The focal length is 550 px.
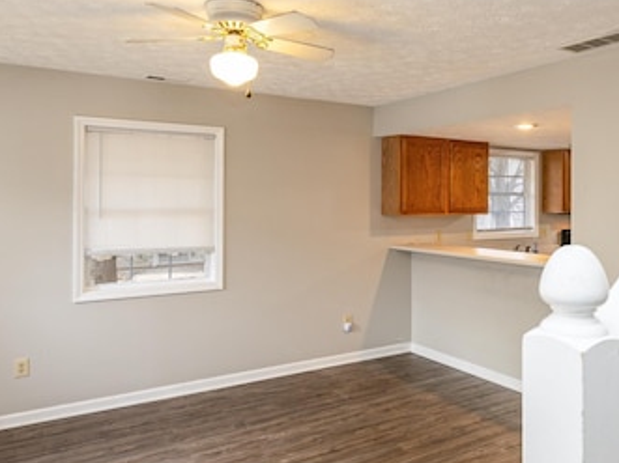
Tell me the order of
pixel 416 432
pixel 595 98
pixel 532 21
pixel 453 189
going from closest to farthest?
pixel 532 21 < pixel 595 98 < pixel 416 432 < pixel 453 189

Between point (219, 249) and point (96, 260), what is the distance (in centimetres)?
93

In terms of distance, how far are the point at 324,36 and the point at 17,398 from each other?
3.31m

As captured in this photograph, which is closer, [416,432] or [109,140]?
[416,432]

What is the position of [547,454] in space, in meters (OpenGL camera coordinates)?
(0.28, -0.26, -0.65)

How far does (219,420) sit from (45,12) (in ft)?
9.41

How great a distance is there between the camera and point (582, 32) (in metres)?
2.82

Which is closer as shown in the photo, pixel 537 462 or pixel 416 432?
pixel 537 462

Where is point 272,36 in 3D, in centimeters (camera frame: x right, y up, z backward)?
(-19, 105, -293)

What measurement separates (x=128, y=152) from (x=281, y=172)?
1.27 m

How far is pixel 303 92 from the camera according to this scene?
4.79 metres

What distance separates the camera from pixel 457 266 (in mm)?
5161

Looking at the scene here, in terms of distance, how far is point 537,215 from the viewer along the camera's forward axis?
6.60 metres

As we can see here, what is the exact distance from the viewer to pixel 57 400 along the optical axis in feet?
14.5

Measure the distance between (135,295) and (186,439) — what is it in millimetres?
1221

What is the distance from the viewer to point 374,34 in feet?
9.91

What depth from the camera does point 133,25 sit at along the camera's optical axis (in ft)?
9.99

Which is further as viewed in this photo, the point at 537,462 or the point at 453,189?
the point at 453,189

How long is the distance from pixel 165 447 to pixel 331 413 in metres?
1.15

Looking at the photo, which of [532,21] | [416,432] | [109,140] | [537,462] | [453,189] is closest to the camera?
[537,462]

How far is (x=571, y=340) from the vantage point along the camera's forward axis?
0.61m

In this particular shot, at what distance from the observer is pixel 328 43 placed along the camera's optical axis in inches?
127

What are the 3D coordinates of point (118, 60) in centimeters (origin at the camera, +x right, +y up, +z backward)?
(-127, 118, -389)
